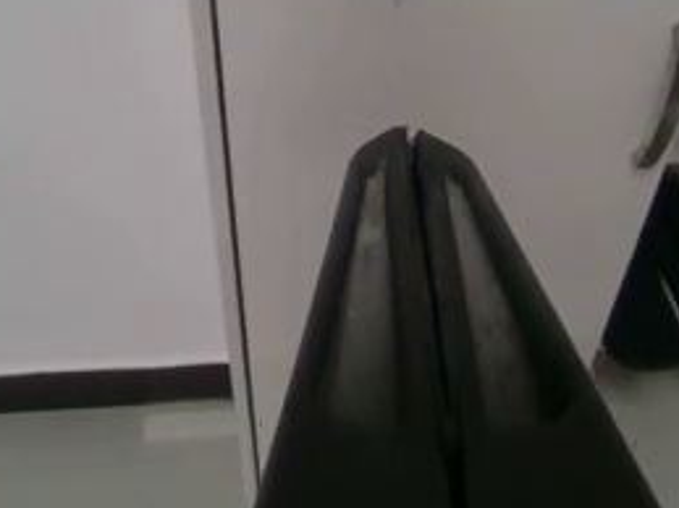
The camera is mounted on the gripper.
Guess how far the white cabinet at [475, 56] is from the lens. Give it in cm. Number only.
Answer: 40.0
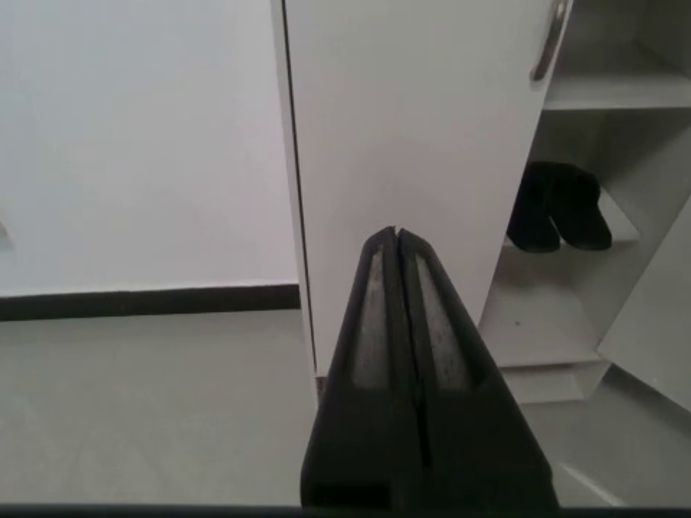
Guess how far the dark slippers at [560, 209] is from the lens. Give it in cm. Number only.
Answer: 70.2
